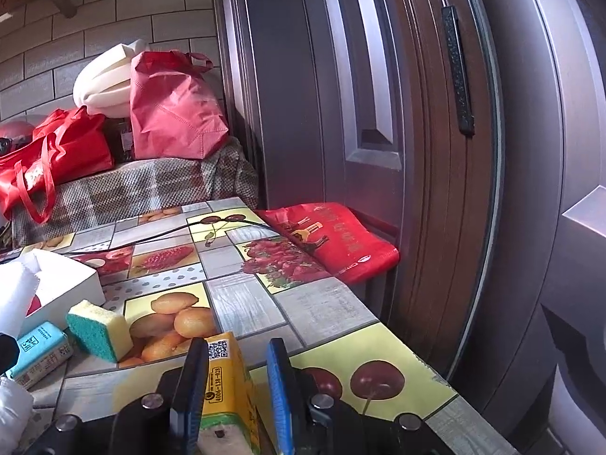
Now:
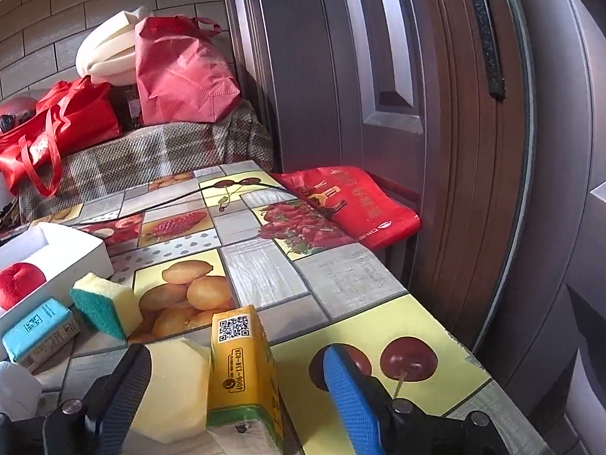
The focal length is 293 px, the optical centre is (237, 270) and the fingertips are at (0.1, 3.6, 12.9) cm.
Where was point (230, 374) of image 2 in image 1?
[210, 388]
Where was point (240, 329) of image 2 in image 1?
[219, 351]
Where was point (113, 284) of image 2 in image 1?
[107, 311]
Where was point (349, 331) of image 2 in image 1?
[323, 356]
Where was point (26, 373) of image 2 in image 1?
[23, 389]
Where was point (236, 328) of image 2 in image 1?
[217, 351]
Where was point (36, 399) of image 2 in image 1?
[33, 413]
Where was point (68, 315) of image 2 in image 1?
[63, 338]
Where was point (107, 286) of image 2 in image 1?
[101, 312]
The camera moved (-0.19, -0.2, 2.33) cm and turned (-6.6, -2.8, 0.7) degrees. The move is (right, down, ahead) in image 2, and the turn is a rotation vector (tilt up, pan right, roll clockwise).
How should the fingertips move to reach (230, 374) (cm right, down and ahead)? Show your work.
Match in image 1: (210, 388)
Lens distortion: too large to triangulate
Estimated depth ≈ 12.0 cm
Right of the camera ≈ -0.3 cm
Down from the camera ≈ 4.5 cm
From the fingertips = (right, down, depth) - fingertips = (-0.3, 4.5, 12.0) - (0.1, 3.6, 12.9) = (-0.4, 0.9, -0.9) cm
Would closing now pinch that exact spot? yes
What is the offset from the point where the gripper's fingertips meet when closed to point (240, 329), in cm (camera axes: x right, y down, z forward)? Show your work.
Match in image 1: (219, 351)
Lens distortion: too large to triangulate
Estimated depth ≈ 14.3 cm
Right of the camera = (x - centre x) · depth / focal length = (240 - 237) · 14.3 / 293 = 0.1 cm
Down from the camera = (y - centre y) · depth / focal length = (329 - 270) · 14.3 / 293 = 2.9 cm
From the fingertips = (right, down, depth) - fingertips = (0.1, 2.9, 14.3) - (0.1, 3.6, 12.9) = (0.0, -0.7, 1.4) cm
Would closing now pinch that exact spot? no
